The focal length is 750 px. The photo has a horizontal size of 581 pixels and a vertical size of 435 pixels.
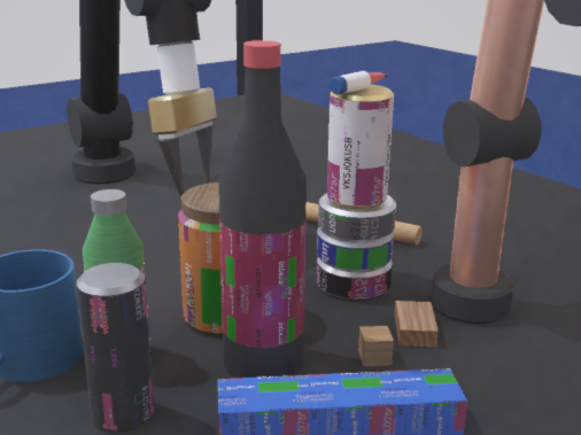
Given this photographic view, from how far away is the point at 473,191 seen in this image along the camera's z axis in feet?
2.472

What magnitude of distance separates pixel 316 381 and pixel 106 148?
67.9 cm

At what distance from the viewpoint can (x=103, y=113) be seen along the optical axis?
114.7 centimetres

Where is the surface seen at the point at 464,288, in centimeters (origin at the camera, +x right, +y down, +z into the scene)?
(18.2, 7.5, 78.7)

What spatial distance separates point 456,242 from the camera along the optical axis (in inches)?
31.06

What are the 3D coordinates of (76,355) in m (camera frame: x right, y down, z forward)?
(-0.204, 0.131, 0.706)

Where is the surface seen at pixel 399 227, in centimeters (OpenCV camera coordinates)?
(14.0, 1.3, 96.9)

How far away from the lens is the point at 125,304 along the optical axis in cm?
57.2

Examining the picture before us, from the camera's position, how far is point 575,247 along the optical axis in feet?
3.191

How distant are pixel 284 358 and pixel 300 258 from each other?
96 millimetres

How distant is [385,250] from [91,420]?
359 millimetres

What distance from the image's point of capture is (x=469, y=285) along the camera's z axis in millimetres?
790

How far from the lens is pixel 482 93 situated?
2.347 ft

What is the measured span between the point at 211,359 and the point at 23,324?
17.7 cm

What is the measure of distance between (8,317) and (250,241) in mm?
227

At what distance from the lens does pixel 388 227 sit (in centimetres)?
81.2

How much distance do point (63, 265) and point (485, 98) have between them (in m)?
0.434

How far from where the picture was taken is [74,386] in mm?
674
